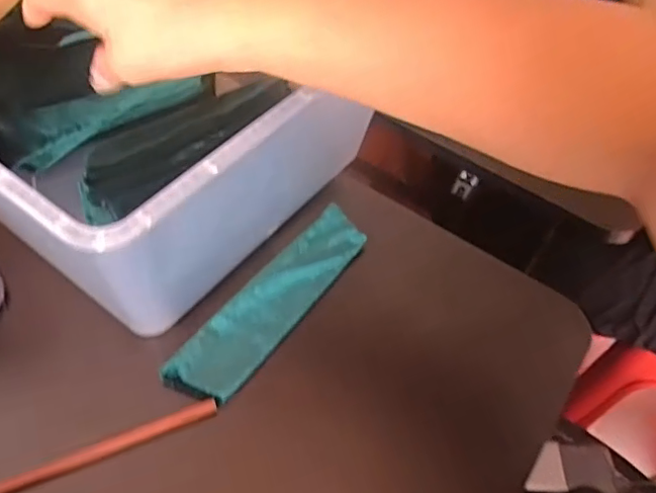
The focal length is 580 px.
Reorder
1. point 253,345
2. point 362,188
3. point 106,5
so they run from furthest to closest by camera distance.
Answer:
1. point 362,188
2. point 253,345
3. point 106,5

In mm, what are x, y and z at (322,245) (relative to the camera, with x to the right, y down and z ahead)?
(-4, -1, 435)

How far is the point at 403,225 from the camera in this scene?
0.448 meters

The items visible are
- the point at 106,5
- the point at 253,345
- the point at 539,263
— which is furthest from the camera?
the point at 539,263

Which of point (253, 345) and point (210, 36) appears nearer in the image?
point (210, 36)

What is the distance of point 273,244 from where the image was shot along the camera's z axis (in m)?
0.446

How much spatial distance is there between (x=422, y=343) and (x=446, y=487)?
97 millimetres

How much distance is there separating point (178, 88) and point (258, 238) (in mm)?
171

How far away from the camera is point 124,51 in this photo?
30.9 centimetres

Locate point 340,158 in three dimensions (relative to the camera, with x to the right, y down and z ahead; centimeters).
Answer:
(1.0, -7.4, 47.9)

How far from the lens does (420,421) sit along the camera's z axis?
0.418 metres

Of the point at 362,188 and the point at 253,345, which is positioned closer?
the point at 253,345

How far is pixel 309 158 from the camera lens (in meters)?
0.458

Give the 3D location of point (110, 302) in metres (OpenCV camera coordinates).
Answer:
(-0.145, 0.037, 0.386)

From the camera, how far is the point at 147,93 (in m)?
0.487

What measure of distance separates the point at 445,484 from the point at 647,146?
0.878ft

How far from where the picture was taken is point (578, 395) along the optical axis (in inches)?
36.20

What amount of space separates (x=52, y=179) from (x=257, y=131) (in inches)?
9.34

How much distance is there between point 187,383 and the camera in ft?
1.183

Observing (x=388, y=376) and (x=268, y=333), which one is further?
(x=388, y=376)

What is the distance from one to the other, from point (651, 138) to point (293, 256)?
0.833 feet

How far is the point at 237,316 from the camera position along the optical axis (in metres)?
0.386

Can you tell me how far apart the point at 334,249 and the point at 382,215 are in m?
0.057
